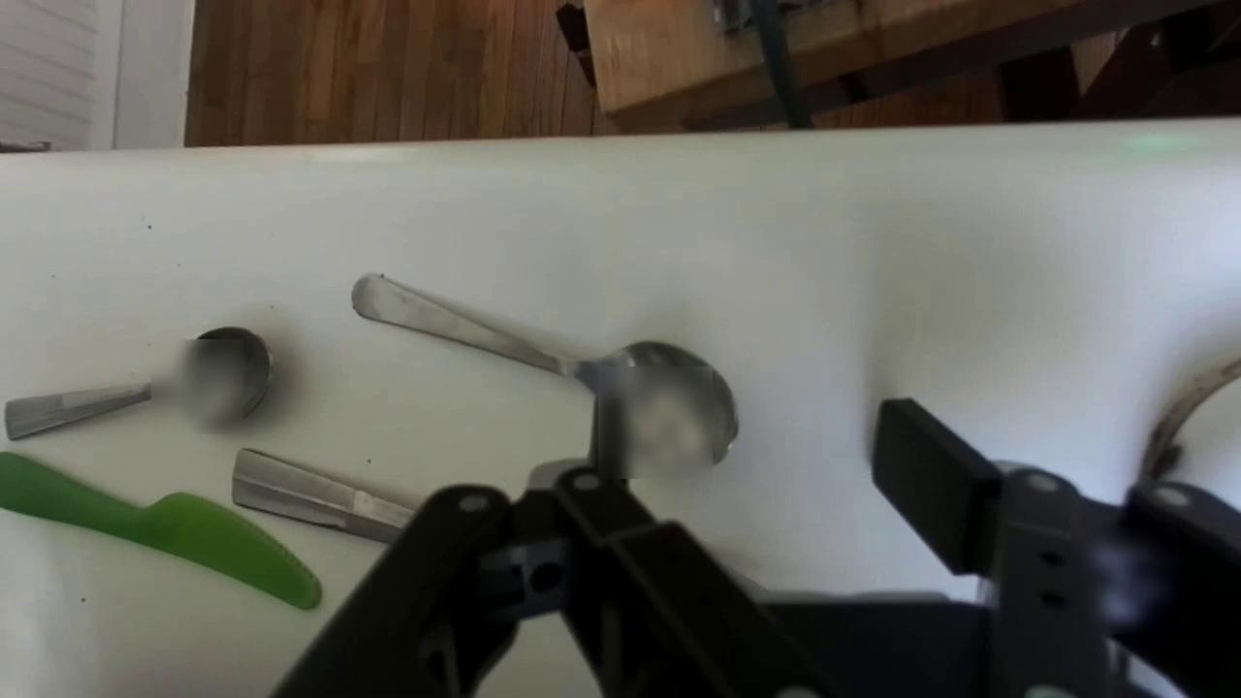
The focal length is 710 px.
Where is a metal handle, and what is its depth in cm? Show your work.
Position in the image: (302, 495)
Edge pixels: (314, 525), (327, 477)
Span in pixels = sqrt((327 - 314)**2 + (525 - 477)**2) = 50 px
True span ~ 1.6 cm
Distance = focal length * true span / span in pixels = 710 * 1.6 / 50 = 22.7 cm
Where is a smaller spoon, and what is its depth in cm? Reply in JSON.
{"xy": [78, 407], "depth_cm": 27.5}
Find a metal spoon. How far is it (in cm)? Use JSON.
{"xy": [455, 325], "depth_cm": 21.4}
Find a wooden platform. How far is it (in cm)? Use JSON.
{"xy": [658, 83], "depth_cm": 27.3}
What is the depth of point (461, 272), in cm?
21.4
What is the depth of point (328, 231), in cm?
23.3
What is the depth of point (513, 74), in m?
1.318
